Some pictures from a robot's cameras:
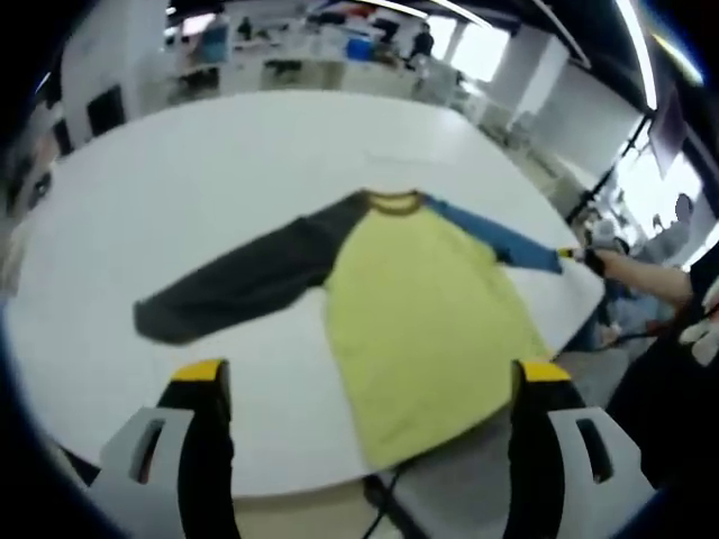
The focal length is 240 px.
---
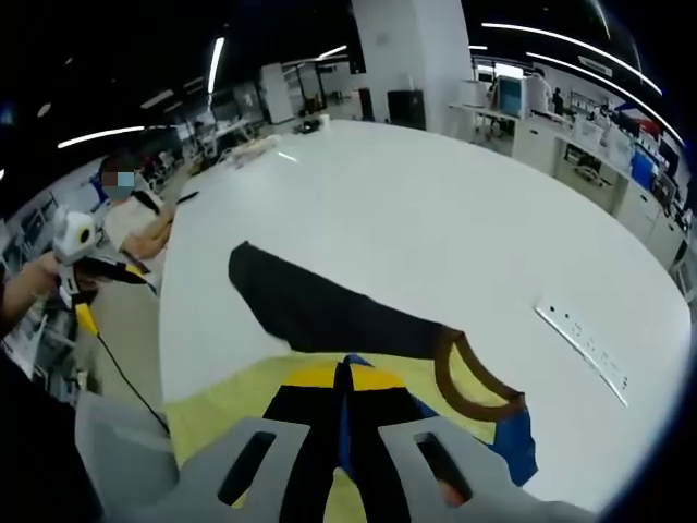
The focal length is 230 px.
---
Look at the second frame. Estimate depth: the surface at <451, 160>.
About 64.7 cm.
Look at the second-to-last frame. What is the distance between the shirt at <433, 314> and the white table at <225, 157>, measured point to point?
That's roughly 54.7 cm.
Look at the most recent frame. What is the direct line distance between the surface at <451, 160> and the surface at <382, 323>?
My estimate is 61.7 cm.
